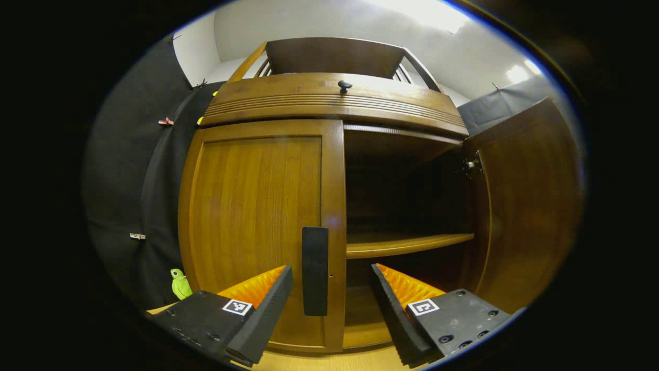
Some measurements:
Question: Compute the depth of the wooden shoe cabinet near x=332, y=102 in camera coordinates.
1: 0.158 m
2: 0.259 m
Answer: 2

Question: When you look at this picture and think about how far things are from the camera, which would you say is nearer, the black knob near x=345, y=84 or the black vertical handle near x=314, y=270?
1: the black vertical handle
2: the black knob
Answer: 1

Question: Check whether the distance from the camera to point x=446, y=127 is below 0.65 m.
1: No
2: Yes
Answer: 2

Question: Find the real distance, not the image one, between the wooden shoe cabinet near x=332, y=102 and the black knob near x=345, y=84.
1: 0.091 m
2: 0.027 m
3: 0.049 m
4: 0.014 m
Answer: 3

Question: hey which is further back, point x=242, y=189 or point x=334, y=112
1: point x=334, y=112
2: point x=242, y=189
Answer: 1

